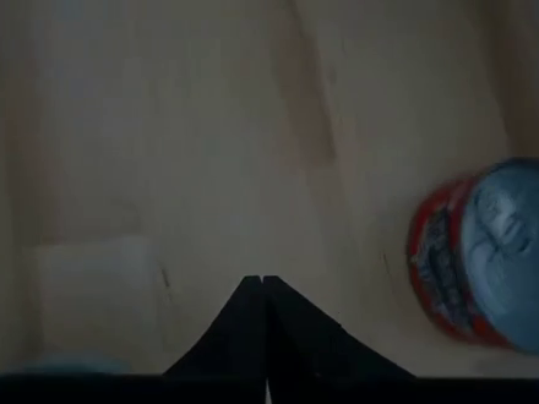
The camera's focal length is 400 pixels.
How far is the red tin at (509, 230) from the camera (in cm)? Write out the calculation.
Actual span ≈ 8.2 cm
Edges: (509, 158), (509, 348)
Span in pixels = 348 - 158 = 190 px
Distance from the camera = focal length · actual span / span in pixels = 400 · 8.2 / 190 = 17.3 cm
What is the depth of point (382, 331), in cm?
17.5
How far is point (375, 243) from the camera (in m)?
0.183
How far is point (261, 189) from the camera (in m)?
0.173
